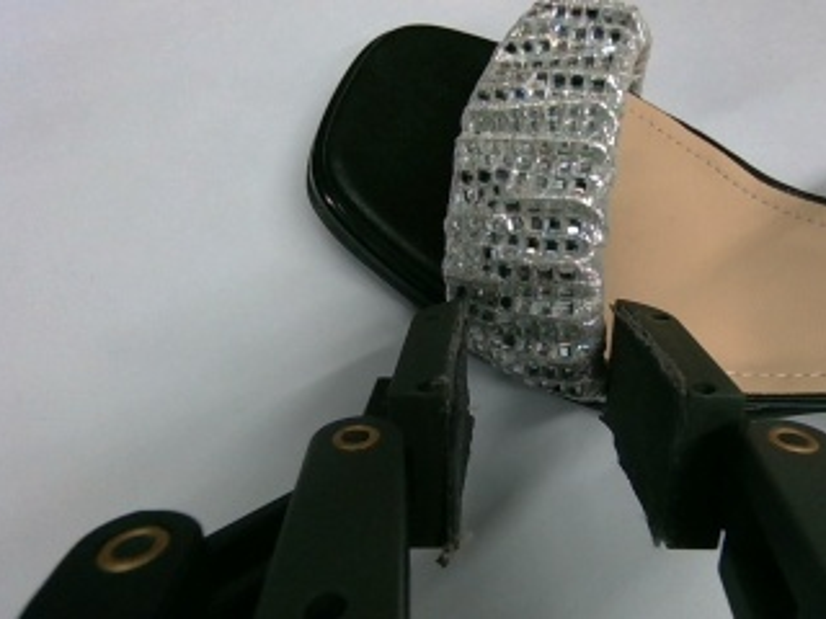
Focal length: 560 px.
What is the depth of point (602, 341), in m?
0.105
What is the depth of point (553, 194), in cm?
9.6
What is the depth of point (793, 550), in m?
0.054
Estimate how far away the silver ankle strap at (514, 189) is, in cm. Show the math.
Actual size ≈ 2.9 cm
Edge pixels: (454, 182), (607, 202)
Apparent size = √((607 - 454)² + (202 - 182)²) = 154 px
Depth = focal length × actual size / apparent size = 560 × 2.9 / 154 = 10.5 cm
